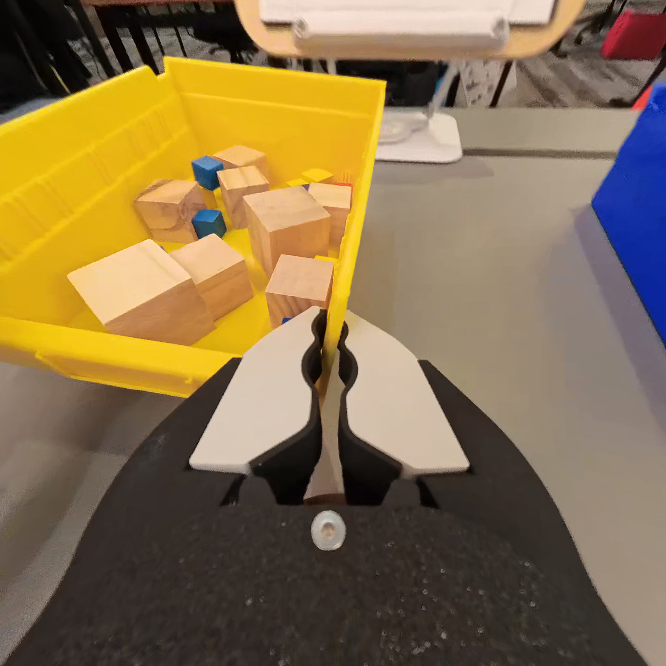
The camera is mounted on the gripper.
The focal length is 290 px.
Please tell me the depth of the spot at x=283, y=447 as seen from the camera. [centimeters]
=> I'd say 6.6 centimeters.
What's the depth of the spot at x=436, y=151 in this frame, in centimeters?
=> It's about 40.5 centimeters away.
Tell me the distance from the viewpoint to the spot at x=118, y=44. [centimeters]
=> Close to 201.0 centimeters.
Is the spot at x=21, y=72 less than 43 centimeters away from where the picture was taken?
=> no
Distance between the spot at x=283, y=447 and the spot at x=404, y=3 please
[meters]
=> Close to 0.417 meters.
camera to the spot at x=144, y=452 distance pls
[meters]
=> I'd estimate 0.065 meters.
